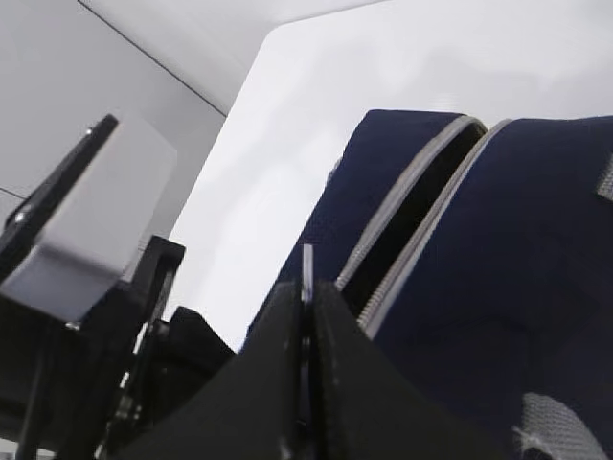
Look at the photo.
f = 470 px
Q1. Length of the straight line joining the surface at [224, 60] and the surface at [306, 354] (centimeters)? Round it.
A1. I get 98 centimeters.

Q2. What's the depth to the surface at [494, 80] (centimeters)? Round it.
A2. Approximately 48 centimeters.

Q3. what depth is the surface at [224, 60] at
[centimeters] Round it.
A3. Roughly 101 centimeters from the viewpoint.

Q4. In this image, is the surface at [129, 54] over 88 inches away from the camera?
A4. no

